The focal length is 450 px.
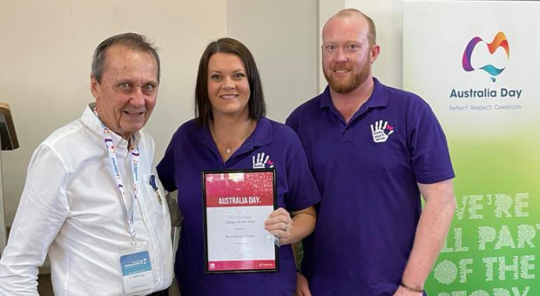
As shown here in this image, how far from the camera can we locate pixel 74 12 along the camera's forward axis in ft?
10.4

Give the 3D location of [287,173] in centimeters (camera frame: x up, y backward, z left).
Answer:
(-10, -177, -7)

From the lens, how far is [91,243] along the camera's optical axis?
1.45 metres

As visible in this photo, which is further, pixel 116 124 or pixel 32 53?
pixel 32 53

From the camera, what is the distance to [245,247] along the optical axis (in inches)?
64.6

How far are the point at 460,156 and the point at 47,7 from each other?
114 inches

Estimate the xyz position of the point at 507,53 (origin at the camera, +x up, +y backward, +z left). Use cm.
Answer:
(52, -244, -130)

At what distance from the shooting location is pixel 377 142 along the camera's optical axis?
1827mm

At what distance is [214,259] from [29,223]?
2.06 ft

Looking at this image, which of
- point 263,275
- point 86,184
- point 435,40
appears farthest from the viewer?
point 435,40

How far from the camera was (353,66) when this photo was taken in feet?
6.12

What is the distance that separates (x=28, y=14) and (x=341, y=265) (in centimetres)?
275

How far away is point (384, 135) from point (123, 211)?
105cm

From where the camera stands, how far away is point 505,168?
8.20 feet

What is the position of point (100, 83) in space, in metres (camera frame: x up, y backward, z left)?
(0.21, -1.47, 0.56)

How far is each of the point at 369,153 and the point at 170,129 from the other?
6.59ft

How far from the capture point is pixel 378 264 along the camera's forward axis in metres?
1.82

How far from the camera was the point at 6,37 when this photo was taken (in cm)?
310

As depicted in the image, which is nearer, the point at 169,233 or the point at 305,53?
the point at 169,233

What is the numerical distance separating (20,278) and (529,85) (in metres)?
2.58

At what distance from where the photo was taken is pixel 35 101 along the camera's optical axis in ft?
10.4

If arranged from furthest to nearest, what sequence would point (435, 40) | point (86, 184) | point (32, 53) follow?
point (32, 53) > point (435, 40) > point (86, 184)

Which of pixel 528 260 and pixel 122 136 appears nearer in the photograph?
pixel 122 136
